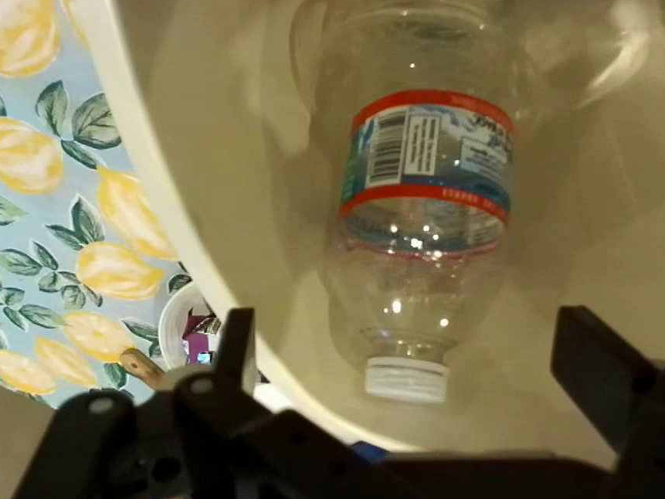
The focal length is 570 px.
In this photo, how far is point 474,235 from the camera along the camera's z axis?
17.7cm

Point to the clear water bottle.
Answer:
(429,157)

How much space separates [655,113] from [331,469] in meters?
0.251

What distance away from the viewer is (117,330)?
1.804 ft

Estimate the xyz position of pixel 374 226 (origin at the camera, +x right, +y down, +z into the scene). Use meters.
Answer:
(0.013, -0.007, 0.179)

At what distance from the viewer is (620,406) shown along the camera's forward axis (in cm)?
13.2

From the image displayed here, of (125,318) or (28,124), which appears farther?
(125,318)

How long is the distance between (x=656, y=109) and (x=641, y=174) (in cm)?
3.7

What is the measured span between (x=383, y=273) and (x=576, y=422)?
0.259ft

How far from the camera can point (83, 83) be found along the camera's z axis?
1.275ft

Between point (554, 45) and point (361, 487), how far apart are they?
0.887 ft

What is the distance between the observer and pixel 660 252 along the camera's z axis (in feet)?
0.749

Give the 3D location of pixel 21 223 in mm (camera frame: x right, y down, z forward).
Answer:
(-274, -23, 485)

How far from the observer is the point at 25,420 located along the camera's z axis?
1.439 metres

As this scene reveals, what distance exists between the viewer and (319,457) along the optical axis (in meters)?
0.087

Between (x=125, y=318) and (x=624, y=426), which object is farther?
(x=125, y=318)

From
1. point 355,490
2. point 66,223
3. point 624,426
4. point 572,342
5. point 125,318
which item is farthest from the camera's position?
point 125,318

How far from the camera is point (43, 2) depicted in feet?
1.179
